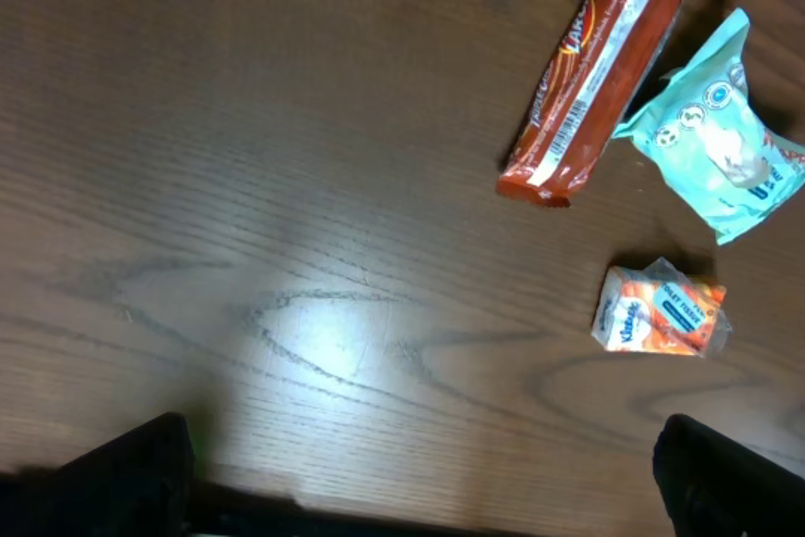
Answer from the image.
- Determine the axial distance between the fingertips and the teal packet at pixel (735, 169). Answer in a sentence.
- Depth-wise, along the approach, the teal packet at pixel (735, 169) lies in front of the fingers by 20 centimeters.
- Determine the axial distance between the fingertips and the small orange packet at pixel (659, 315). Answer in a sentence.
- Depth-wise, along the approach, the small orange packet at pixel (659, 315) lies in front of the fingers by 20 centimeters.
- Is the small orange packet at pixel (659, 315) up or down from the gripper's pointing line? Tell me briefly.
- The gripper should go down.
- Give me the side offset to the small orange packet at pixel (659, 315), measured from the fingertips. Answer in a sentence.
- Compared with the fingertips, the small orange packet at pixel (659, 315) sits off to the side by 15 centimeters right.
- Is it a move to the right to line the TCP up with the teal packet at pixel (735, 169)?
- yes
